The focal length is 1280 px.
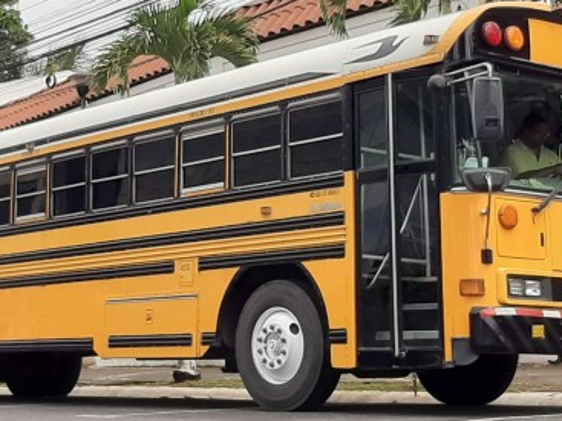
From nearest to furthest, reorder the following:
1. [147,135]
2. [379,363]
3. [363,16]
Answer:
[379,363] < [147,135] < [363,16]

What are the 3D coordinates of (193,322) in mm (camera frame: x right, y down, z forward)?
(-799, 1023, 11711)

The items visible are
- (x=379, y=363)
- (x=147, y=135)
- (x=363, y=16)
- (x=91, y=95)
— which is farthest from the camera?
(x=91, y=95)

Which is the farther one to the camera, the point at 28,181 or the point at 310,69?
the point at 28,181

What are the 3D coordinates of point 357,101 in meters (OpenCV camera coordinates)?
(0.63, -0.90, 10.61)

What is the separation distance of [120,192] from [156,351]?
1.74 meters

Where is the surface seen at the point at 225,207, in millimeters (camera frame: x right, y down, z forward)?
(-497, -28, 11546)

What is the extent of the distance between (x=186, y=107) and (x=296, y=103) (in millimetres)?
1487

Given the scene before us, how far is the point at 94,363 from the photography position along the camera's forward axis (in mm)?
23423

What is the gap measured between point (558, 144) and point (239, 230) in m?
2.87

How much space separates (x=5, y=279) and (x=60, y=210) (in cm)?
123

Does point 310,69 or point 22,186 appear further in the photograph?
point 22,186

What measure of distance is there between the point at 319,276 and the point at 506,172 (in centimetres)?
180

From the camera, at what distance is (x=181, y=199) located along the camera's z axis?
39.5ft

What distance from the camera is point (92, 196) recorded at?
13.1 metres

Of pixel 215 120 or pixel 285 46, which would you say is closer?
pixel 215 120

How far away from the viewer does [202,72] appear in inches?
718

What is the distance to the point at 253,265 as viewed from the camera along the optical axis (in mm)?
11224

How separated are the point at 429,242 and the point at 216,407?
360cm

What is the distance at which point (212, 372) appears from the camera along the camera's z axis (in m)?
19.5

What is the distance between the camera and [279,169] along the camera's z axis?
11.1 metres

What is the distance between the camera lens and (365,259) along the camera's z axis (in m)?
10.3

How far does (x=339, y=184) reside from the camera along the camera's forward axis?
10593mm
